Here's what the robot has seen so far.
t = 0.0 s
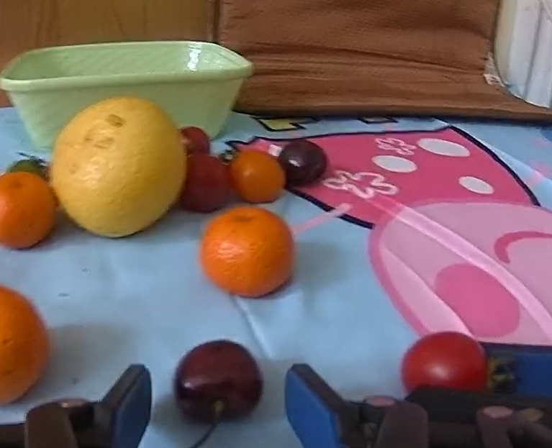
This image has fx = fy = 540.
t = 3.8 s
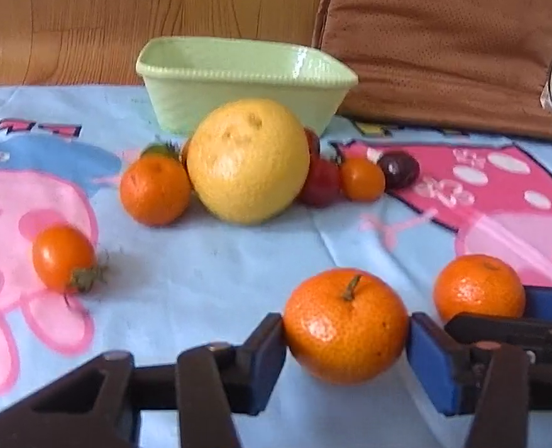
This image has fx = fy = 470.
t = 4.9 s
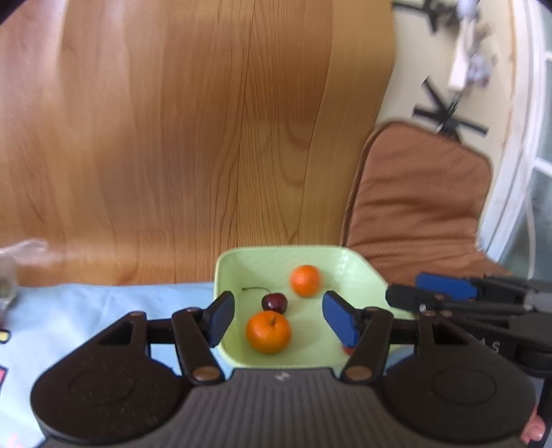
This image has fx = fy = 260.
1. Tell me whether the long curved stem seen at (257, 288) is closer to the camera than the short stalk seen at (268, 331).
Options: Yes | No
No
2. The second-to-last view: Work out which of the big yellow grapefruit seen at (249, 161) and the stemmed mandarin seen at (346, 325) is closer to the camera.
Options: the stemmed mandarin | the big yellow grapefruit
the stemmed mandarin
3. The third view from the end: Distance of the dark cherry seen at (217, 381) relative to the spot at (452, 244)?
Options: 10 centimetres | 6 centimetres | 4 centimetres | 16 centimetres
16 centimetres
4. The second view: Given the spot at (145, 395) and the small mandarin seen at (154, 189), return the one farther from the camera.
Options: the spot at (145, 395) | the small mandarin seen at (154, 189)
the small mandarin seen at (154, 189)
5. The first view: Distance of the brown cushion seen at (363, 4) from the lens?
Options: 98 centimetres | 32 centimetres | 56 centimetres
56 centimetres
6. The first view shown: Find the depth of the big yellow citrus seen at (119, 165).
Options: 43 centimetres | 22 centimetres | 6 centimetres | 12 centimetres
22 centimetres
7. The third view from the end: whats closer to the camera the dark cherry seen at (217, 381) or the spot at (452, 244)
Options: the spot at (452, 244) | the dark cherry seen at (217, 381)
the dark cherry seen at (217, 381)
